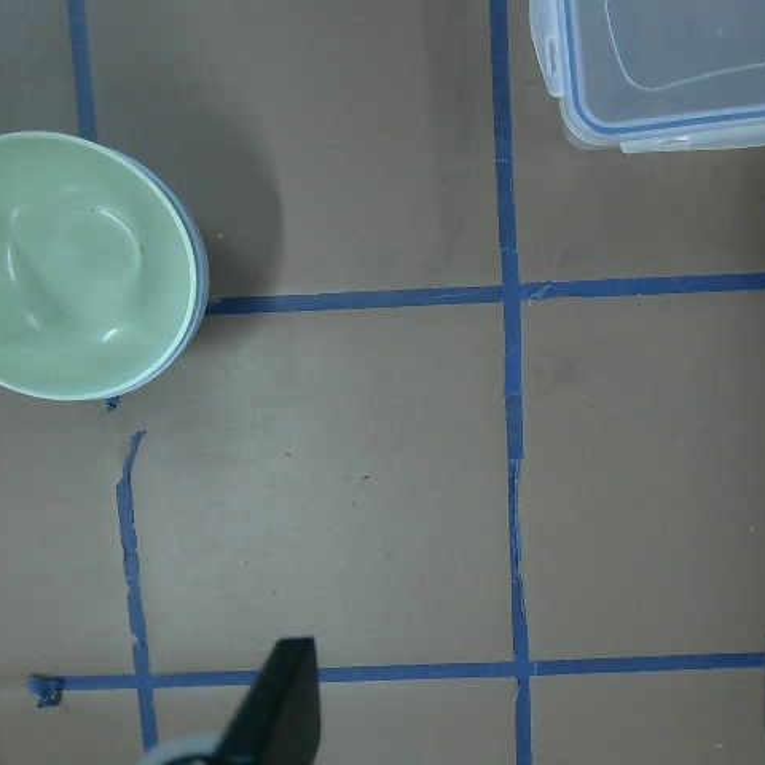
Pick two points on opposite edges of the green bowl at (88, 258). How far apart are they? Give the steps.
Actual span ≈ 13.3 cm
Edges: (88, 142), (88, 399)
Apparent span = 399 - 142 = 257 px
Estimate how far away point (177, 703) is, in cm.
48.7
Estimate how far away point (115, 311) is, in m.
0.44
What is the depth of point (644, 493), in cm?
46.1
